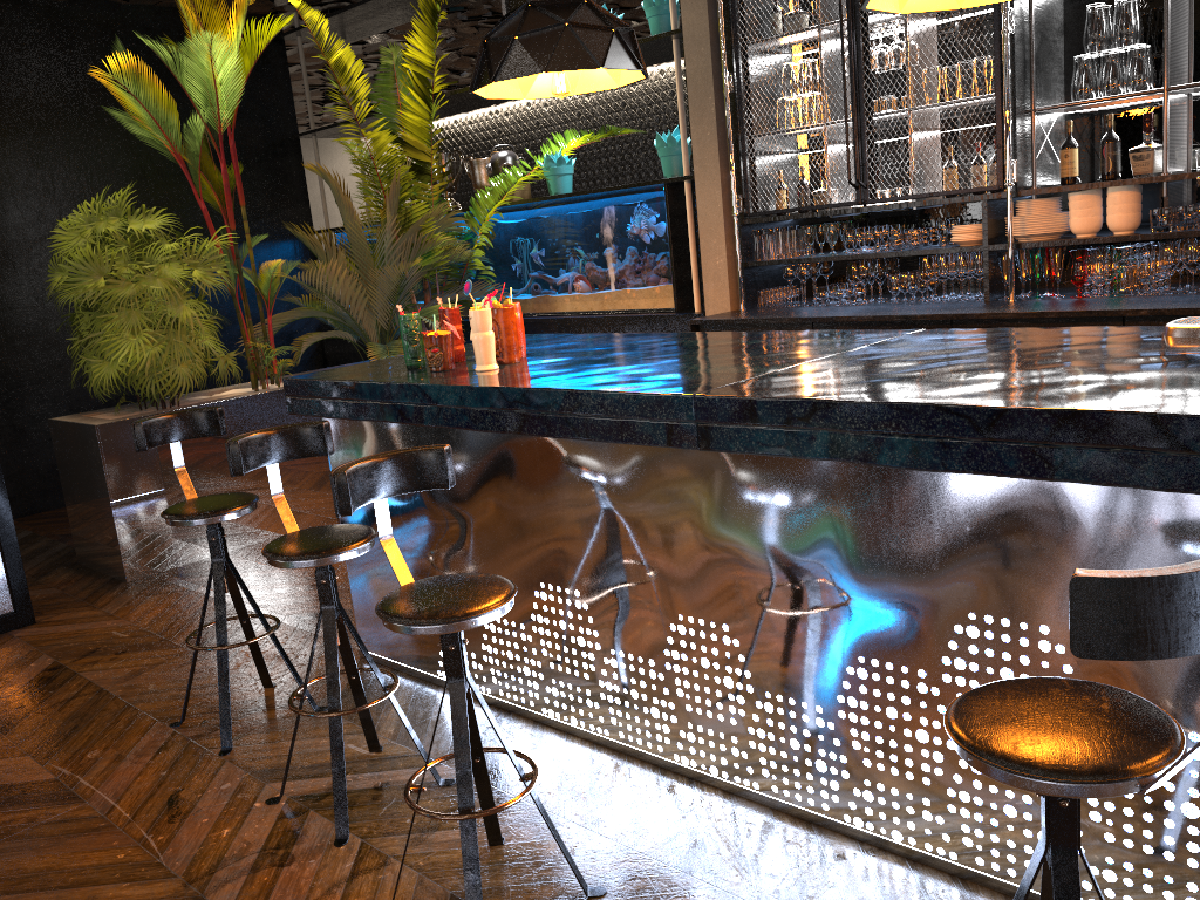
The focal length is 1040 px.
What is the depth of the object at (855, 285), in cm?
556.8
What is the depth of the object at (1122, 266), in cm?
490.9
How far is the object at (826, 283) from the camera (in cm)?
595.3
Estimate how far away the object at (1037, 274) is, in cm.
495.1
